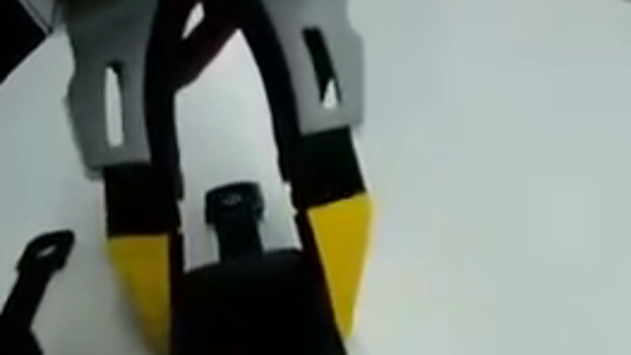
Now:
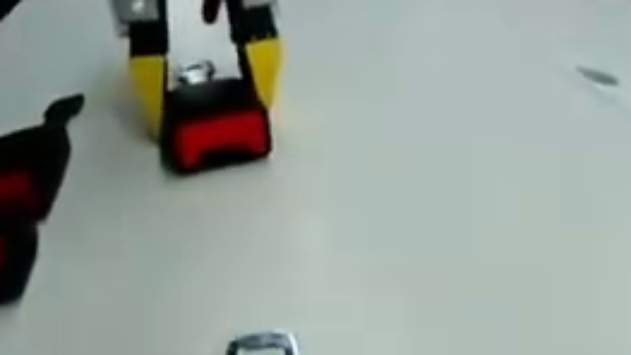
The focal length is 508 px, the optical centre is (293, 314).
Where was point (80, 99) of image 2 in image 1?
[67, 240]
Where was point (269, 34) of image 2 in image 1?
[349, 189]
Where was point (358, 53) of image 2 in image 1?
[456, 155]
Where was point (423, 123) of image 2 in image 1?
[572, 309]
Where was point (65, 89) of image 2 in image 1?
[55, 208]
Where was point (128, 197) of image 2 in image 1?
out of view
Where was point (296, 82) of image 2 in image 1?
[378, 218]
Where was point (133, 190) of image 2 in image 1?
out of view
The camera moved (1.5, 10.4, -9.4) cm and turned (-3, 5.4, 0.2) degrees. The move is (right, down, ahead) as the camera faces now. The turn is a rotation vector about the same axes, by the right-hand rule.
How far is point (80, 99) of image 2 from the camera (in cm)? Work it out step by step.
Same point in image 1: (67, 240)
Lens distortion: too large to triangulate
Depth ≈ 31.7 cm
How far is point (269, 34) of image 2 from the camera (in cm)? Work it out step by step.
Same point in image 1: (349, 189)
Lens distortion: too large to triangulate
Depth ≈ 25.0 cm
